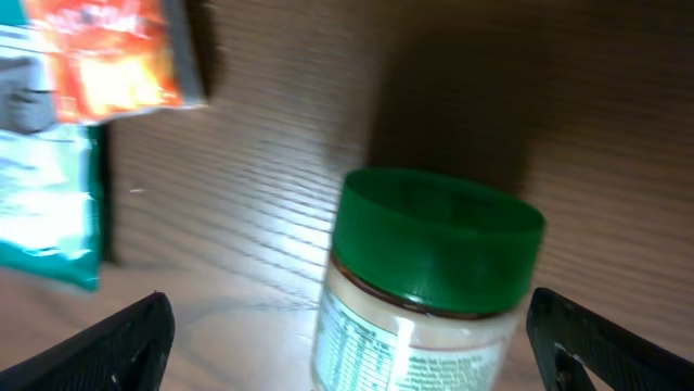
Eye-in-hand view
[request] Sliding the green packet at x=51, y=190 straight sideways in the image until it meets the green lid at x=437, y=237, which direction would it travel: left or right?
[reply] right
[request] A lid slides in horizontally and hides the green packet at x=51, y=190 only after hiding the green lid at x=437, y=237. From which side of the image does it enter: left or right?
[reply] right
